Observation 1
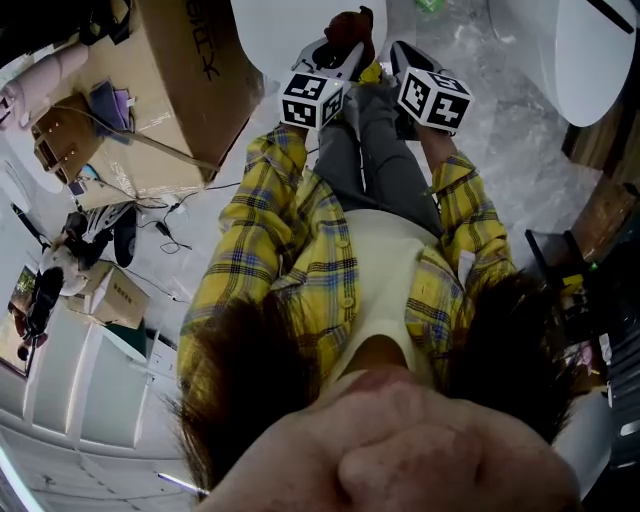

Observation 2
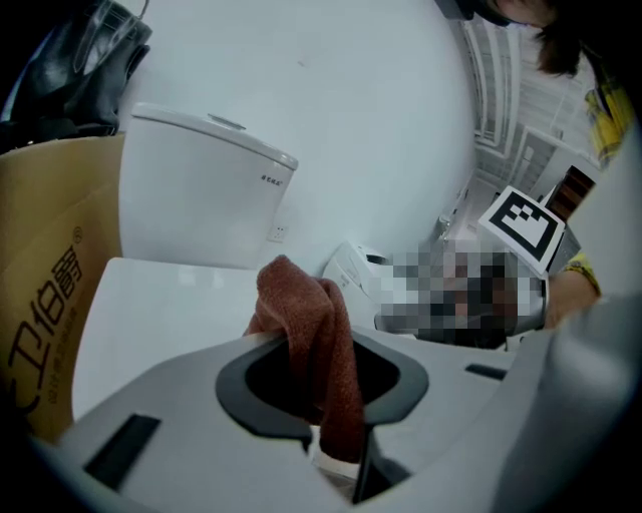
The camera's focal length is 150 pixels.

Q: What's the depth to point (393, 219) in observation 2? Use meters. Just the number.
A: 1.101
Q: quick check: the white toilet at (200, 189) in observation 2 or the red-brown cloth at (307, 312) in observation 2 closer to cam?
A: red-brown cloth
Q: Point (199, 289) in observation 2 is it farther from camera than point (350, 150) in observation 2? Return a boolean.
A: false
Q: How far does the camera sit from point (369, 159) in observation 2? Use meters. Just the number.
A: 0.655
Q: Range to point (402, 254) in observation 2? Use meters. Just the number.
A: 1.634
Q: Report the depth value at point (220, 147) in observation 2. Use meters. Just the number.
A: 0.207
